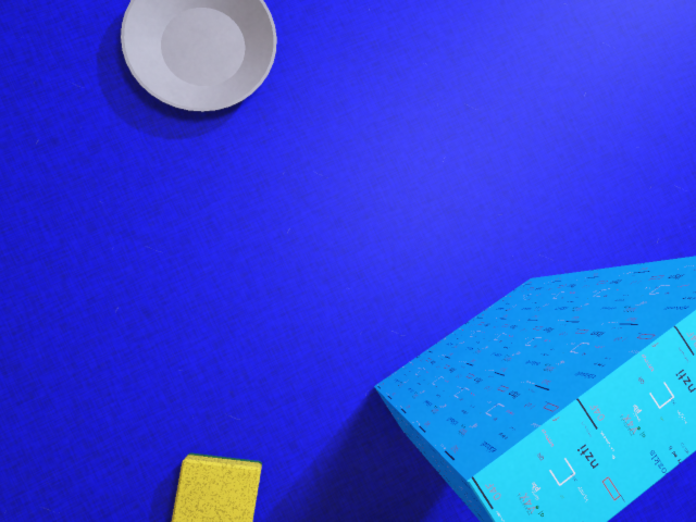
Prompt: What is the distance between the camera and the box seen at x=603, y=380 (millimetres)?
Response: Around 247 millimeters.

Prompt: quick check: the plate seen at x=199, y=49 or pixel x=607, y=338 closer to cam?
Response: Pixel x=607, y=338 is closer.

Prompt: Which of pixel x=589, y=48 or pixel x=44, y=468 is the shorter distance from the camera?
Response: Should be pixel x=44, y=468.

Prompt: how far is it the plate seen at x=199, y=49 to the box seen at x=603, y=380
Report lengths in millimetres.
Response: My estimate is 483 millimeters.

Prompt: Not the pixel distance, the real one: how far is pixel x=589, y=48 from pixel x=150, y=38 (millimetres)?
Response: They're about 469 millimeters apart.

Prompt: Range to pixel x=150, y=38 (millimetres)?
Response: The camera is 536 millimeters from pixel x=150, y=38.

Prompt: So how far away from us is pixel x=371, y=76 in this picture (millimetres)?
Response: It's 562 millimeters away.

